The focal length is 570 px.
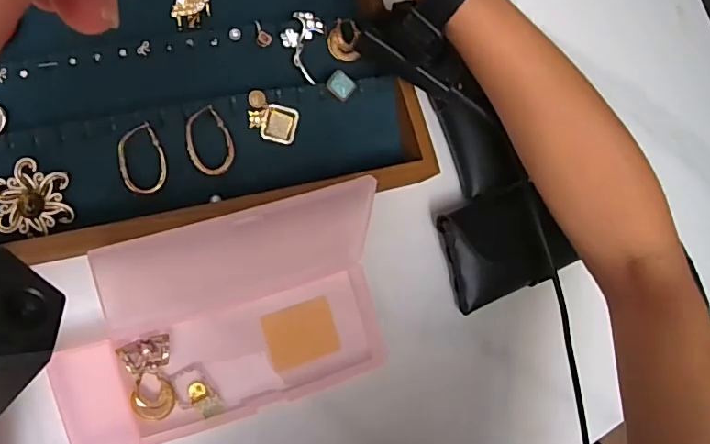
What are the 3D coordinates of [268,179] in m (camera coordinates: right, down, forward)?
(-0.057, -0.028, 0.368)

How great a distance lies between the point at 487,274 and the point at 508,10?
0.623 ft

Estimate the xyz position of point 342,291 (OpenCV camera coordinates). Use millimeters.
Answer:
(-8, 48, 391)

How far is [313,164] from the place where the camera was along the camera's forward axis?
38.7cm

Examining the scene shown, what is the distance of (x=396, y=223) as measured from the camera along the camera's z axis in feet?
1.36

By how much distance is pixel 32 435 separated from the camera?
11.42 inches

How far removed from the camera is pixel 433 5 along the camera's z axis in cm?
31.9

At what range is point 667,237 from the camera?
0.32 meters

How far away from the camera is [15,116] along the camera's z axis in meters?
0.29

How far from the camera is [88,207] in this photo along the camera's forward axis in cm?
31.3

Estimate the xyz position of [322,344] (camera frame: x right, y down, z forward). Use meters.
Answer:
(-0.024, 0.098, 0.450)

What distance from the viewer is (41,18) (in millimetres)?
305

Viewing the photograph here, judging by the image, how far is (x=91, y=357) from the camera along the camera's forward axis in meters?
0.29

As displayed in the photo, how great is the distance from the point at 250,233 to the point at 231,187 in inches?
1.30
